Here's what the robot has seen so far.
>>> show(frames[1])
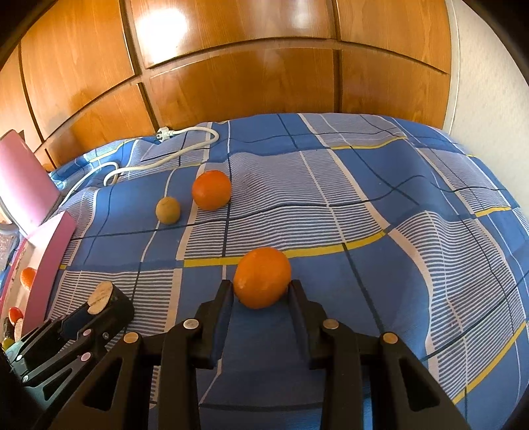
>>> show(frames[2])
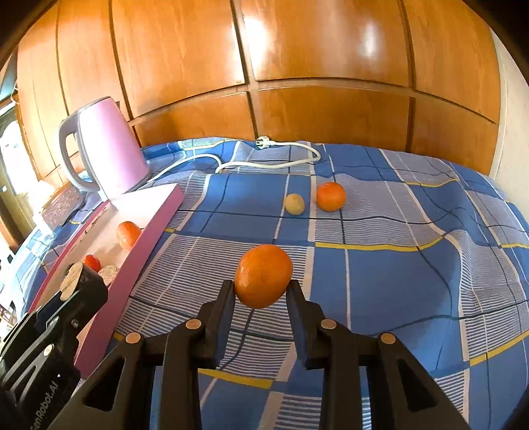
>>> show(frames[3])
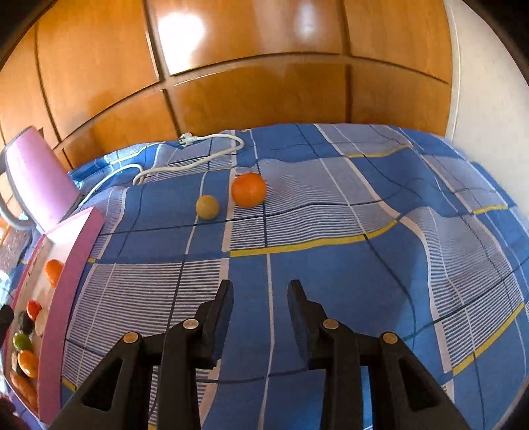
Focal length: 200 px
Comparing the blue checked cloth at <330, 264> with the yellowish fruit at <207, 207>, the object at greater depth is the yellowish fruit.
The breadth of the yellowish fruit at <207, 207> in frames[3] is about 3 cm.
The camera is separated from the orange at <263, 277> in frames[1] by 11 cm.
